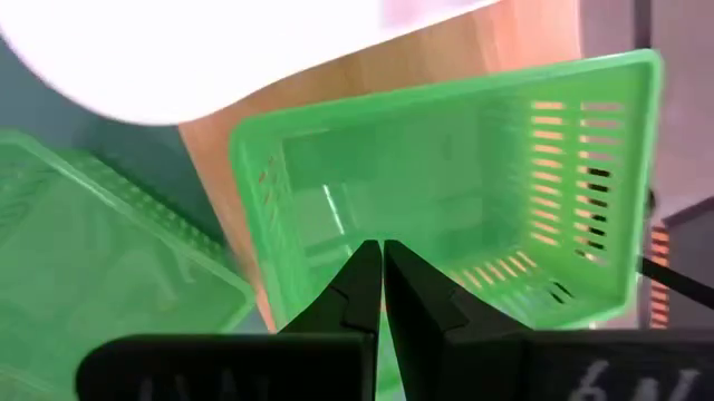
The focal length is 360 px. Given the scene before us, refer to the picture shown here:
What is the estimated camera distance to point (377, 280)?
0.08 metres

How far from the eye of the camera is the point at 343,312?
0.07 meters

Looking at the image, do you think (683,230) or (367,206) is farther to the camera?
(683,230)

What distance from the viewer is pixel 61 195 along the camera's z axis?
178 millimetres

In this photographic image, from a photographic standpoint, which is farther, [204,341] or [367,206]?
[367,206]

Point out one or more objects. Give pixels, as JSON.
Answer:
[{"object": "green basket", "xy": [469, 189]}]

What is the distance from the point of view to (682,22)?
1169 mm

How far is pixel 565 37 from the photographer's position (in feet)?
0.60

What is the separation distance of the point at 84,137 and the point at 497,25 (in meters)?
0.21

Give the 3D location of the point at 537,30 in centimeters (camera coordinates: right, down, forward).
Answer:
(9.0, -8.5, 17.9)

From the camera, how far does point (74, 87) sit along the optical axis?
0.07 m

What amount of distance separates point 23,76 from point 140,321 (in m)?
0.13

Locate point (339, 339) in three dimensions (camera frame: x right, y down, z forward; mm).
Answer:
(-2, 14, 36)

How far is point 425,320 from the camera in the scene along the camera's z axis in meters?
0.07

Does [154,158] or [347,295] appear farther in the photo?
[154,158]

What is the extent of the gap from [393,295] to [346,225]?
9.9 cm

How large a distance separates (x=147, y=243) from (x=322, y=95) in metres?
0.12

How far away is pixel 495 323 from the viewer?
0.201 feet
